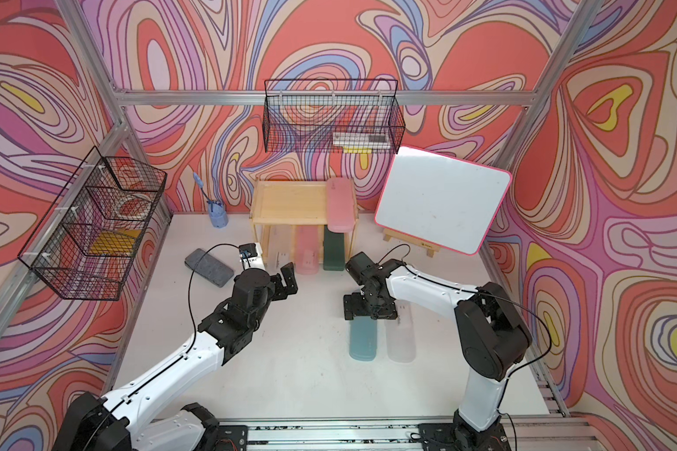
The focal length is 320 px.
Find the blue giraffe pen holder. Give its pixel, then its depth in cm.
(219, 217), 114.7 cm
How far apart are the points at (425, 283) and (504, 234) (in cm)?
67.7
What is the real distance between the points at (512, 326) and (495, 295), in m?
0.058
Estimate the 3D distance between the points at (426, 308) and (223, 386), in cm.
55.5
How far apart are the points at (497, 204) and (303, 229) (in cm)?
60.7
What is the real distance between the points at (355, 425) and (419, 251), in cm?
59.9
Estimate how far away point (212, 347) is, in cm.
54.1
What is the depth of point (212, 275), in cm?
101.1
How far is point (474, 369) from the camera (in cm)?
53.6
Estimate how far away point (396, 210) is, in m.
1.082
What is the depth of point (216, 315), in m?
0.614
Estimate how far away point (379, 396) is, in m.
0.831
